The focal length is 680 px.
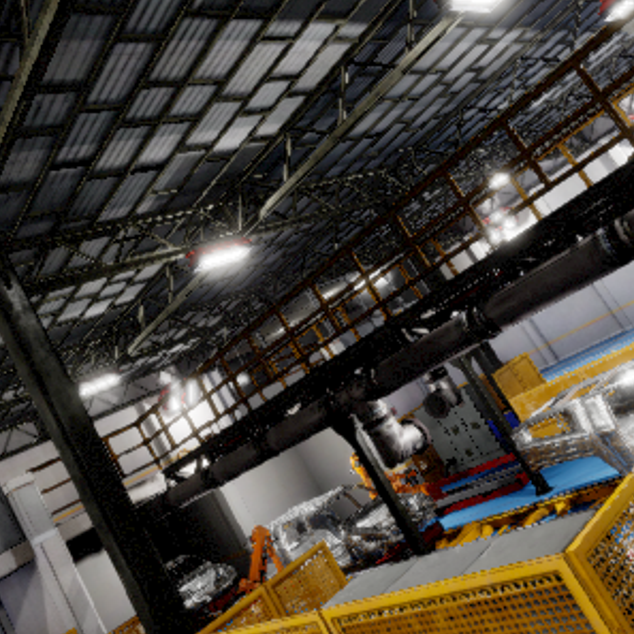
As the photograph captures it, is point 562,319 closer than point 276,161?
No

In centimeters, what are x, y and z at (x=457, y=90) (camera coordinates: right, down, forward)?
(363, -613, 1924)

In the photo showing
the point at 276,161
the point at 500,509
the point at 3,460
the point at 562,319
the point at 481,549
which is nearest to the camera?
the point at 481,549

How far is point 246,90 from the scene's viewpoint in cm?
1243

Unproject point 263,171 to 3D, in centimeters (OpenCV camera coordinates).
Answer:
(-140, -352, 1650)

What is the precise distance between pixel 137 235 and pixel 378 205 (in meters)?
7.87

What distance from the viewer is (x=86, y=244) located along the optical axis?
1444 cm

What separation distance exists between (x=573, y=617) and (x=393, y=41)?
12.6 meters

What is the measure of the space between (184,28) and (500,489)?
11.6 m

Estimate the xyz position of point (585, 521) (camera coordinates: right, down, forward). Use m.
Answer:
(1.46, 1.15, 4.10)

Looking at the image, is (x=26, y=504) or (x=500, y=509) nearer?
(x=26, y=504)

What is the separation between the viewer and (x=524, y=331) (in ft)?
124

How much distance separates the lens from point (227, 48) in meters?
10.8

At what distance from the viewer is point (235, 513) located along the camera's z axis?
20809mm

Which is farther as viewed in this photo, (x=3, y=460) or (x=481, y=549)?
(x=3, y=460)

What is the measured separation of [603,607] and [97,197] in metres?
11.4

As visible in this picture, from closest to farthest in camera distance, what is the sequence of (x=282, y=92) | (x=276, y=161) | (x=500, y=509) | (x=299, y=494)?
1. (x=282, y=92)
2. (x=500, y=509)
3. (x=276, y=161)
4. (x=299, y=494)

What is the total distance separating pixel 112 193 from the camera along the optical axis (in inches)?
506

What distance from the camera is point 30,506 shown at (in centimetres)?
1334

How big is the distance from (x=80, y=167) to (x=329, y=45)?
510 centimetres

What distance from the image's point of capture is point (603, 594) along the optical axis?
358 centimetres

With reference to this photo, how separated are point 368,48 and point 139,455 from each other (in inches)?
814

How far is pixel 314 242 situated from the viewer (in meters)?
26.0
